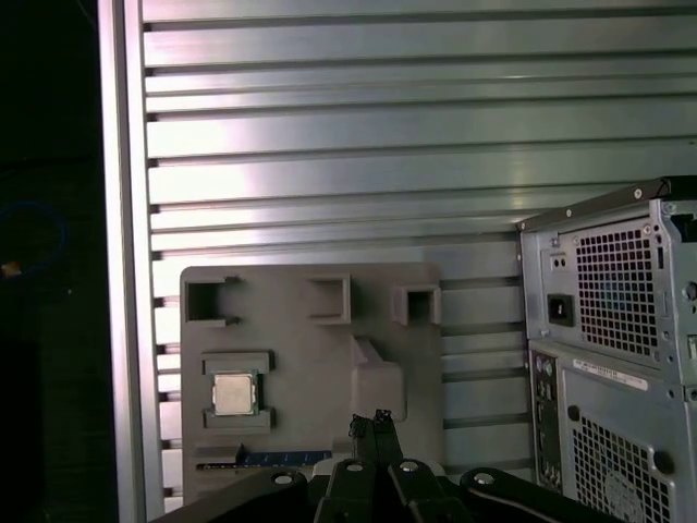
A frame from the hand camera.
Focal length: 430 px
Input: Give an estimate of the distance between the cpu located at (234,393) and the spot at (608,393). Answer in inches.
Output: About 10.4 inches apart.
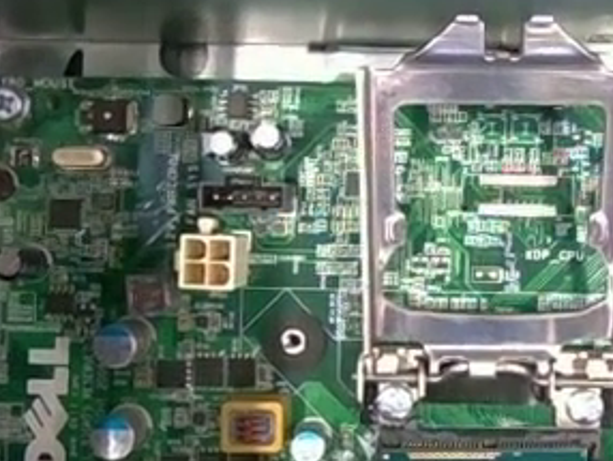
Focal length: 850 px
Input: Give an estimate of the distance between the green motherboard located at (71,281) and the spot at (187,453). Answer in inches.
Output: About 1.6 inches apart.
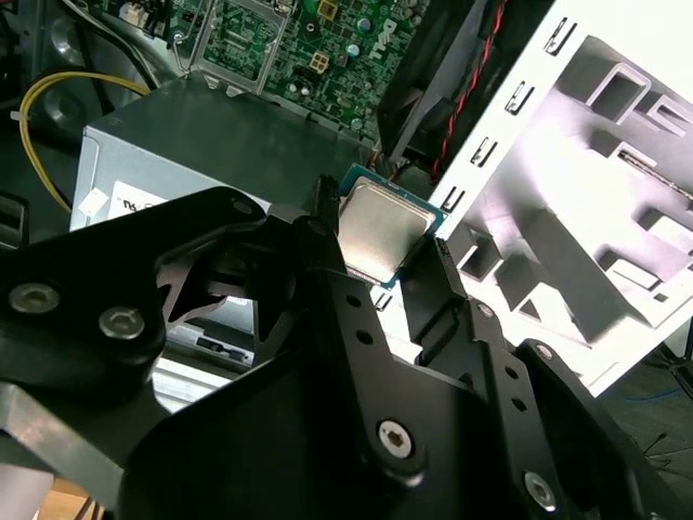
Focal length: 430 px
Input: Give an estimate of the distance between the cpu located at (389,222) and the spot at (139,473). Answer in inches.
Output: About 4.6 inches apart.
